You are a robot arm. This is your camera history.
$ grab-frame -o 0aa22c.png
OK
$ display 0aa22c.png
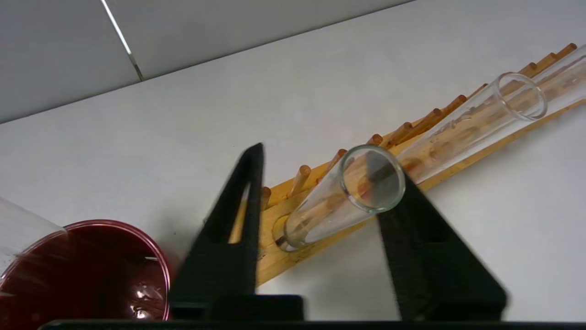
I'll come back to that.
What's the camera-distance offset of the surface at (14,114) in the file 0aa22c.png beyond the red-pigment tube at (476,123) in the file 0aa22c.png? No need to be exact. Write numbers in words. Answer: One hundred fifty-three millimetres
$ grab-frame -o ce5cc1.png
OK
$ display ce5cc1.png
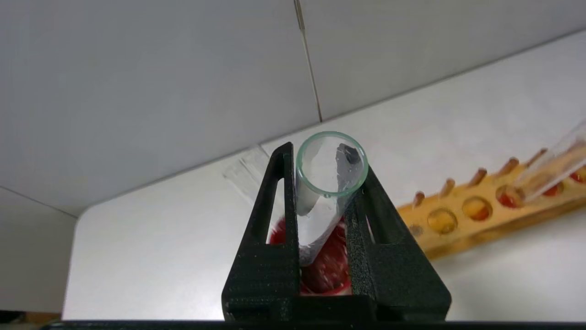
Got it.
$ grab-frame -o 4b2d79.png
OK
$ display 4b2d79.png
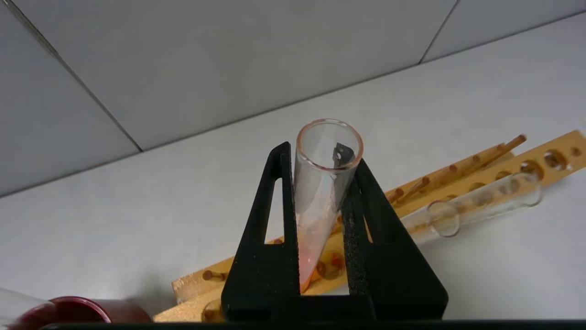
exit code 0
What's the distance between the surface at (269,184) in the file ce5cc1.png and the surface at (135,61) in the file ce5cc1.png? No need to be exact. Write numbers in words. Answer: Two hundred forty-four millimetres
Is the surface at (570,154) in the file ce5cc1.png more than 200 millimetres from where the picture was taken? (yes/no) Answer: Yes
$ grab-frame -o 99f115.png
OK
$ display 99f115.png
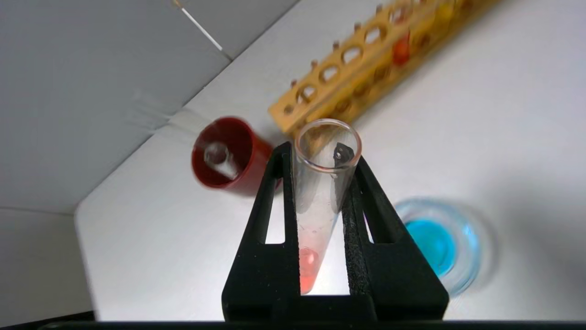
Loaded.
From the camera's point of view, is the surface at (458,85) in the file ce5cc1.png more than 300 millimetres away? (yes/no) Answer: Yes
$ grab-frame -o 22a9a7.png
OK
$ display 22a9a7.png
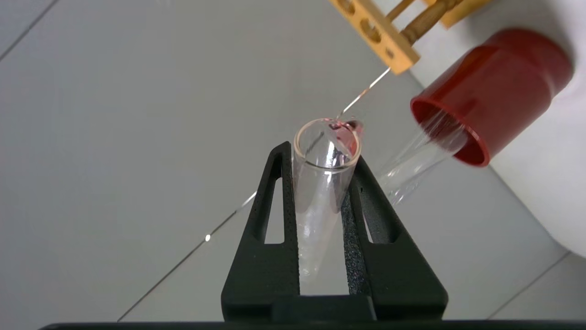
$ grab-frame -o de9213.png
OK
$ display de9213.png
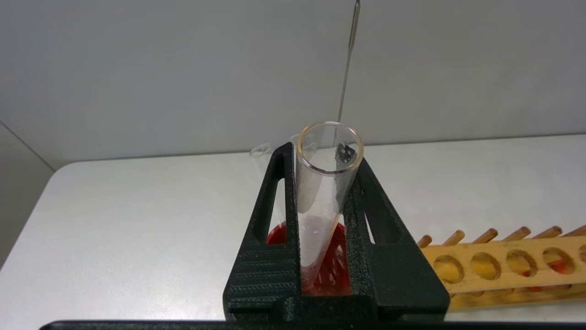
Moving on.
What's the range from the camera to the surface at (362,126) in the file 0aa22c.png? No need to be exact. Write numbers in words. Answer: Three hundred two millimetres
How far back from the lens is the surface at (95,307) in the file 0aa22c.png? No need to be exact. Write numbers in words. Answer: One hundred ninety-six millimetres
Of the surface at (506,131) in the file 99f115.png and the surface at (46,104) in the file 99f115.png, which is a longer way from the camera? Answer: The surface at (46,104) in the file 99f115.png
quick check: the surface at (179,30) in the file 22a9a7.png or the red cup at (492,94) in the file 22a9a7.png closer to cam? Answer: The red cup at (492,94) in the file 22a9a7.png
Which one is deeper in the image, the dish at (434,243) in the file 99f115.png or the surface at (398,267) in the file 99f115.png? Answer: The dish at (434,243) in the file 99f115.png
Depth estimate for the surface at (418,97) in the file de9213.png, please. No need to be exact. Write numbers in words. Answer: Three hundred fifty-six millimetres
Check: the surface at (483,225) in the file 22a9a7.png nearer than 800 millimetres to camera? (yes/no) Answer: Yes
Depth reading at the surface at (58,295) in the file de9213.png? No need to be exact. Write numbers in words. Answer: Three hundred five millimetres
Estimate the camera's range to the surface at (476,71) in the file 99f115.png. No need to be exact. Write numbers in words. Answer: Three hundred twenty-three millimetres
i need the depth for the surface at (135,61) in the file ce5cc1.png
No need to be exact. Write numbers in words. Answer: Two hundred seventy-eight millimetres
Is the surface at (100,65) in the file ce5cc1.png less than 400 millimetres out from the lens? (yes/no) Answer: Yes
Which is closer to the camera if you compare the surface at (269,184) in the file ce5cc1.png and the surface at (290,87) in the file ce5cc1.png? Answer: The surface at (269,184) in the file ce5cc1.png
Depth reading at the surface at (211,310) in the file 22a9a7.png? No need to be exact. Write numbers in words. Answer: Four hundred ninety-four millimetres
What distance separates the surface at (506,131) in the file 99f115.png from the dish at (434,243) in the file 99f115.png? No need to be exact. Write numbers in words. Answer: One hundred thirty-four millimetres
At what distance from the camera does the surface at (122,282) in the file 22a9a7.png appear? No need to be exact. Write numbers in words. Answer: Four hundred eighty-three millimetres
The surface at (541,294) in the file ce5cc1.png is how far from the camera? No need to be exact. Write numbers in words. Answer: Two hundred seventy-two millimetres
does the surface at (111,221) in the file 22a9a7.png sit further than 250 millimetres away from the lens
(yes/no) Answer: Yes
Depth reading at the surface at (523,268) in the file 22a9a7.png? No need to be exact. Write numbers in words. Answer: Four hundred seventy-five millimetres
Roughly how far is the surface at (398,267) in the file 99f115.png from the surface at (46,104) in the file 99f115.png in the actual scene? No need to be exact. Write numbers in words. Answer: Four hundred sixty-two millimetres
